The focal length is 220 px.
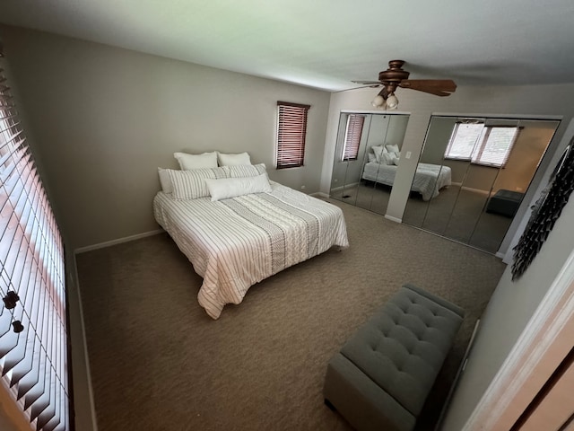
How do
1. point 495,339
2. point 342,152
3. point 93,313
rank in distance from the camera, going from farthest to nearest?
1. point 342,152
2. point 93,313
3. point 495,339

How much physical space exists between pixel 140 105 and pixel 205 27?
1.42 metres

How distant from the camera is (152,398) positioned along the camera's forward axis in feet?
4.33

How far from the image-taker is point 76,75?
7.14ft

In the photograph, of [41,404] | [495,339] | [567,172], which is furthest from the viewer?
[567,172]

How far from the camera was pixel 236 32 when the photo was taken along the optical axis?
5.67ft

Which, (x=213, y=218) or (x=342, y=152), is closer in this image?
(x=213, y=218)

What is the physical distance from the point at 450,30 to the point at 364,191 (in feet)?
10.8

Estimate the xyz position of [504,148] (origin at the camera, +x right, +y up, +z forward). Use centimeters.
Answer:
(281, 86, 283)

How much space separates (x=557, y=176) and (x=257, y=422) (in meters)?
2.29

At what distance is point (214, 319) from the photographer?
185 centimetres

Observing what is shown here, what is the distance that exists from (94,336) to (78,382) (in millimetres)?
734

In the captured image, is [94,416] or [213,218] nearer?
[94,416]

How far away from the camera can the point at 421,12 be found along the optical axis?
1.21 metres

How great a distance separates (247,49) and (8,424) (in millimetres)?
2632

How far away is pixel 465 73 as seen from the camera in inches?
90.5

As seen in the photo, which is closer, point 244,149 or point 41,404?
point 41,404

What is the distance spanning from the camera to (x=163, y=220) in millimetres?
2758

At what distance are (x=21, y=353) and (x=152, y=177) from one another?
2.69 m

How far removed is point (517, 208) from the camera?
112 inches

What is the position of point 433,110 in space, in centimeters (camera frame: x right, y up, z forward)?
(218, 156, 327)

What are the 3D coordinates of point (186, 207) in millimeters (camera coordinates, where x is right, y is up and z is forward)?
(-1155, 87, 2514)

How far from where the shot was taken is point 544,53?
162cm
